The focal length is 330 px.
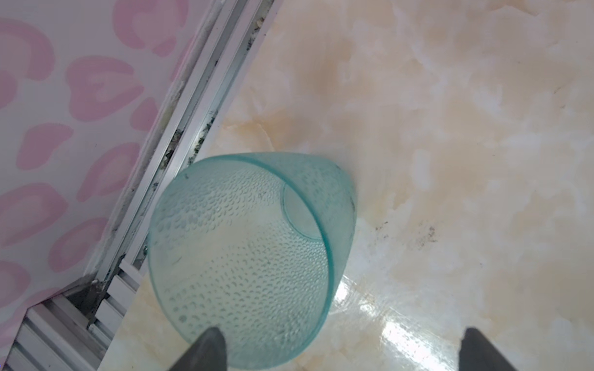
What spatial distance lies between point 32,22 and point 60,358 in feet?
0.950

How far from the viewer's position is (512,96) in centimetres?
18.3

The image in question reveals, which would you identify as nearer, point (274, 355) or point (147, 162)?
point (274, 355)

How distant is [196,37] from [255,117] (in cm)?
11.2

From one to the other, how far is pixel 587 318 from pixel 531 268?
43 mm

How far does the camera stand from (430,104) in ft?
0.659

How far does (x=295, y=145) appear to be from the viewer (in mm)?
238

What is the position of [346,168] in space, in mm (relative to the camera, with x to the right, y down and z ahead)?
(36, -11, 227)

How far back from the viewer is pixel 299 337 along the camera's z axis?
5.48 inches

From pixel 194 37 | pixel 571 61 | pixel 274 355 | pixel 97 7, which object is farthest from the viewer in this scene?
pixel 194 37

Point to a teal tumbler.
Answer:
(246,257)

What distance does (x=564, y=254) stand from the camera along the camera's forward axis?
0.186 m

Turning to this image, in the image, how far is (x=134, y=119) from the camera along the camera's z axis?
0.310 m

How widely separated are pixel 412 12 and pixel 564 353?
0.226 meters

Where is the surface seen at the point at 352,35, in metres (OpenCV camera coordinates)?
(0.038, -0.095, 0.212)

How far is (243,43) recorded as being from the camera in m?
0.266

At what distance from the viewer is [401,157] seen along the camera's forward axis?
21.3 centimetres

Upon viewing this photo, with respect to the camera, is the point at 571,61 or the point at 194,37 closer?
the point at 571,61
